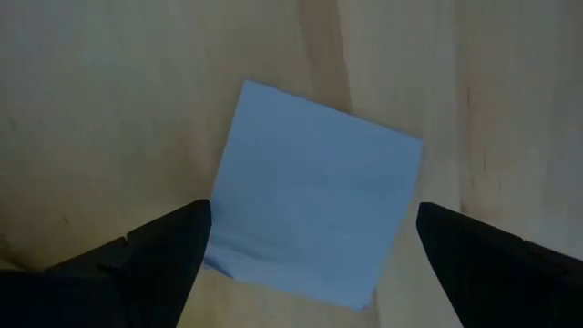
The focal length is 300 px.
Question: Sideways and up-down adjustment to point the claw at the light blue square notepad at (x=311, y=223) in centimeters? Answer in a sentence.
Answer: That's 0 centimetres to the left and 1 centimetre down.

